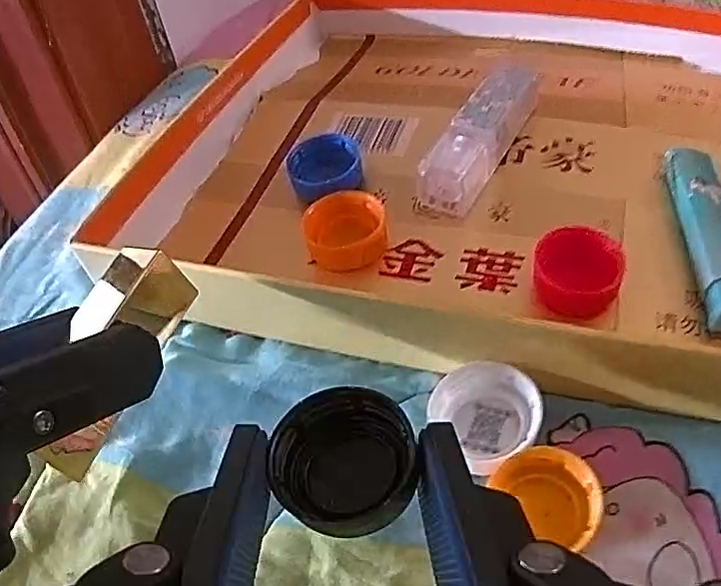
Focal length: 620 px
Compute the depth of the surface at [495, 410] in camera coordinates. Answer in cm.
About 16.4 centimetres.

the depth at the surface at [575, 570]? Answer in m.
It's 0.075 metres away.

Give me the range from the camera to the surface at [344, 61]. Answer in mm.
Approximately 333 millimetres.

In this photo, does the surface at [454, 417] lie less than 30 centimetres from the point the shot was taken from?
Yep

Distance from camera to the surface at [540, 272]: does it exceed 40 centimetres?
Nope

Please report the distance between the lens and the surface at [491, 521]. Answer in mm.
It's roughly 89 millimetres from the lens.

